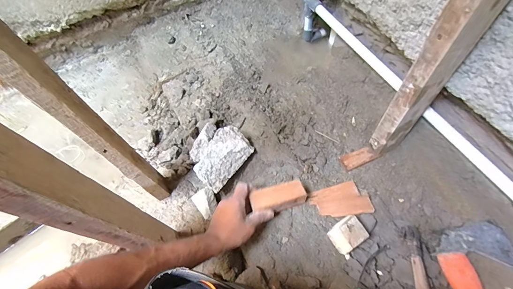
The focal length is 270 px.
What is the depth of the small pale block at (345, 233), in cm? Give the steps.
Endpoints: (333, 244), (361, 223)
True size ≈ 7.1 cm
Size in the image = √((361 − 333)² + (244 − 223)²) = 35 px
Depth = focal length × true size ÷ size in the image = 270 × 7.1 ÷ 35 = 54.8 cm
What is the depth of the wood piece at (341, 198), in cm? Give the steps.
Endpoints: (309, 203), (368, 195)
True size ≈ 12.9 cm
Size in the image = √((368 − 309)² + (203 − 195)²) = 60 px
Depth = focal length × true size ÷ size in the image = 270 × 12.9 ÷ 60 = 58.0 cm
